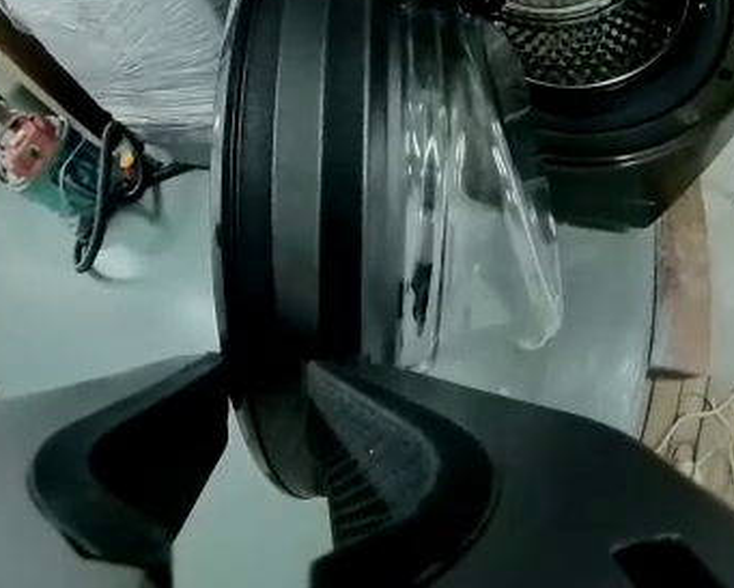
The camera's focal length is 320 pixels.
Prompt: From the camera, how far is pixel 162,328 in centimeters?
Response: 85.3

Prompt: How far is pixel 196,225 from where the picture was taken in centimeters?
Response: 89.7

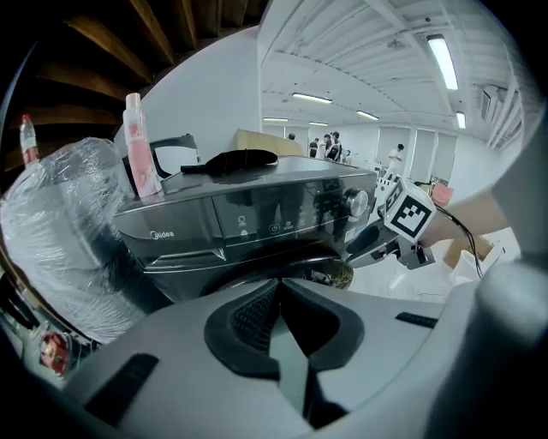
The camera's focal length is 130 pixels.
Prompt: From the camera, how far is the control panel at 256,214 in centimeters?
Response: 20.1

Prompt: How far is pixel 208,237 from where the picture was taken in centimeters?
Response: 19.6

